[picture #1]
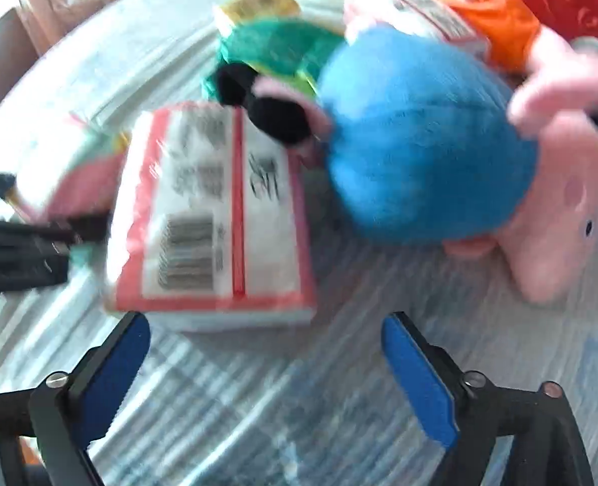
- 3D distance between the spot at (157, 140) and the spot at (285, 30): 132 mm
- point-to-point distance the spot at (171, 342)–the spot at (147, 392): 31 mm
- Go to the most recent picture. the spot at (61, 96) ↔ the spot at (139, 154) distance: 239 mm
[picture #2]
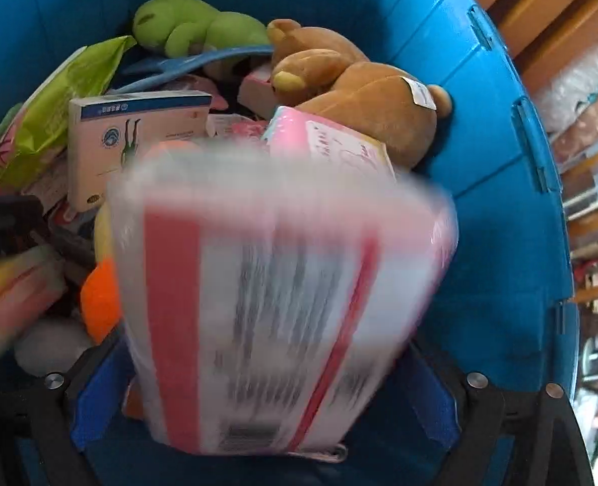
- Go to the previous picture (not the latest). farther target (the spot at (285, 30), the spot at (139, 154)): the spot at (285, 30)
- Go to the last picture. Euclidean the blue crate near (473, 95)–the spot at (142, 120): 225 mm
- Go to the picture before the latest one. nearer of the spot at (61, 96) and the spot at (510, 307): the spot at (510, 307)
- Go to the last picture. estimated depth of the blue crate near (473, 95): 174 mm
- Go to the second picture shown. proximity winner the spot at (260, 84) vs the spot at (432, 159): the spot at (432, 159)
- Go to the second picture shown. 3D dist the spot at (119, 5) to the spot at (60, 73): 240 mm
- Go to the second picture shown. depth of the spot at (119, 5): 249 mm
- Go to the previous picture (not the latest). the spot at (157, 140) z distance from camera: 137 mm
